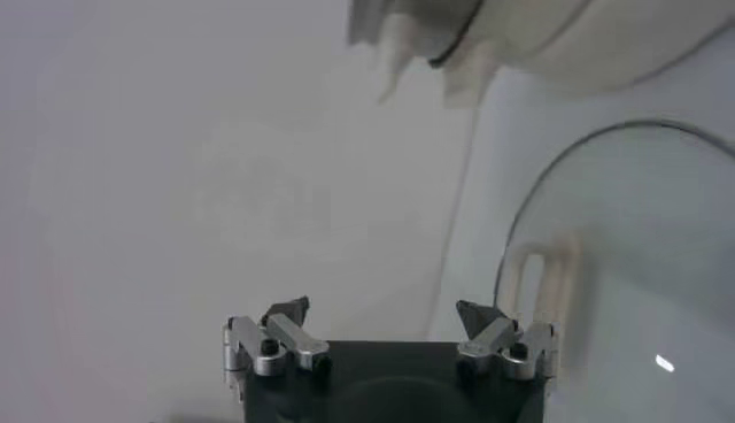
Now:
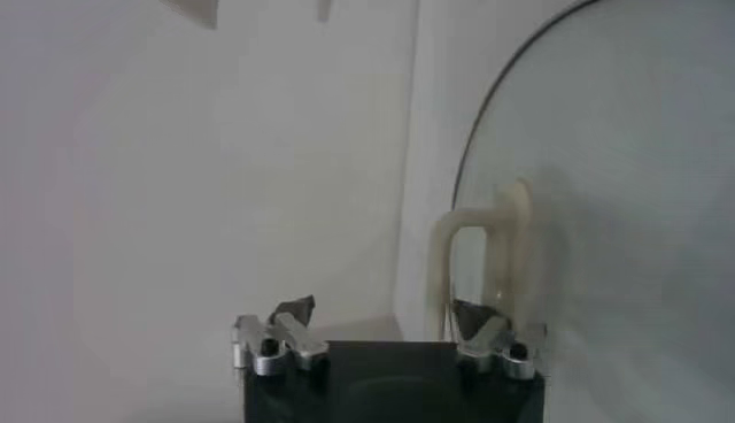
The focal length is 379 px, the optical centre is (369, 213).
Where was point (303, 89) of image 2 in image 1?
[384, 145]
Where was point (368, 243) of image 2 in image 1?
[412, 279]
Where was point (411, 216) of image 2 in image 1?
[458, 260]
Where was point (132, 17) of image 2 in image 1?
[267, 74]
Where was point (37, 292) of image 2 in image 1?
[130, 276]
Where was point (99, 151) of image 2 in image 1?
[214, 169]
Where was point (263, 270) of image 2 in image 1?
[320, 289]
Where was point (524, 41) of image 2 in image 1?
[578, 141]
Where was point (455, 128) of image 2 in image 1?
[512, 193]
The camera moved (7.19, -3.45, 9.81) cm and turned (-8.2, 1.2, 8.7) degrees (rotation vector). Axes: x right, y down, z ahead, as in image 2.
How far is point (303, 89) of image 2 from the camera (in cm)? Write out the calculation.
Match in image 1: (384, 145)
Lens distortion: small
Corrected for the turn = (384, 145) rotated by (8.2, -1.2, -8.7) degrees = (361, 86)
Disparity in x = 361 − 303 = 58 px
Pixels from centre = 361 − 369 = -8 px
Depth = (focal length × move right − pixels from centre × move ahead) / disparity = (379 × 7.19 − (-8) × 9.81) / 58 = (2725.01 − (-78.48)) / 58 = 2803.49 / 58 = 48.3 cm
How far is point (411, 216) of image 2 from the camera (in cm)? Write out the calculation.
Match in image 1: (458, 260)
Lens distortion: small
Corrected for the turn = (458, 260) rotated by (8.2, -1.2, -8.7) degrees = (451, 192)
Disparity in x = 451 − 411 = 40 px
Pixels from centre = 451 − 369 = 82 px
Depth = (focal length × move right − pixels from centre × move ahead) / disparity = (379 × 7.19 − 82 × 9.81) / 40 = (2725.01 − 804.42) / 40 = 1920.59 / 40 = 48.0 cm
